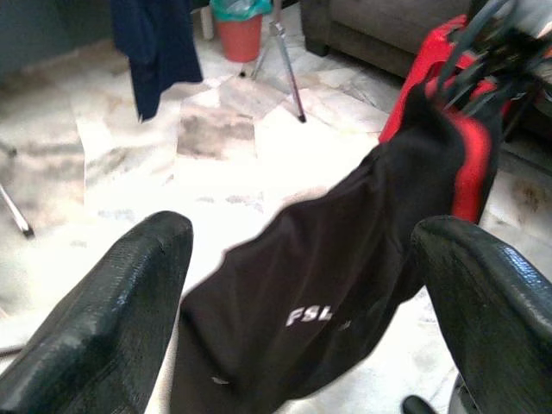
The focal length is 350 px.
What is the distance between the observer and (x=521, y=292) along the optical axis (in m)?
0.062

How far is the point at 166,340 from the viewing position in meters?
0.083

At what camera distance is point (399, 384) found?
0.826m

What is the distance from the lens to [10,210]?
1.009 metres

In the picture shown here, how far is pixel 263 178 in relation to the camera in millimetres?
1220

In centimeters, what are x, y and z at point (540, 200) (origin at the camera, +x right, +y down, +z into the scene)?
(93.7, -2.1, 124.4)

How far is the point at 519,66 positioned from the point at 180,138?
49.17 inches

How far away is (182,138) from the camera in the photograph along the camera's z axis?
1347 mm

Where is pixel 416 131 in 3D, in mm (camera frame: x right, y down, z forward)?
(97, -54, 248)

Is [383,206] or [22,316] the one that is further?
[22,316]

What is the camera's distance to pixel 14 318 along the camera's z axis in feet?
2.868

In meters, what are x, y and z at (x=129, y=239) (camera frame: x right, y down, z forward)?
(-0.033, 0.007, 0.076)

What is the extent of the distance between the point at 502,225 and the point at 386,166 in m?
1.164

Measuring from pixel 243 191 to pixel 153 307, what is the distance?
43.93 inches

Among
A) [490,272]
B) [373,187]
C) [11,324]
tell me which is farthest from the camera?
[11,324]

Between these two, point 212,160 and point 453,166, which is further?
point 212,160

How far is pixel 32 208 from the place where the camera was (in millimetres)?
1110

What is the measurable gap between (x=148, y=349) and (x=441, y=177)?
0.709 feet

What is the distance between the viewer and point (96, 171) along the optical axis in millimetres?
1222

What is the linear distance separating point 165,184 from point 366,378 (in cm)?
85.5

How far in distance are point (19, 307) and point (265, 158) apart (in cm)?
85.8

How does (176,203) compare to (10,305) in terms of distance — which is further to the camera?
(176,203)

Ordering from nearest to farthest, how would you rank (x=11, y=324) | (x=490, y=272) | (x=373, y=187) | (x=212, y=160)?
(x=490, y=272) < (x=373, y=187) < (x=11, y=324) < (x=212, y=160)
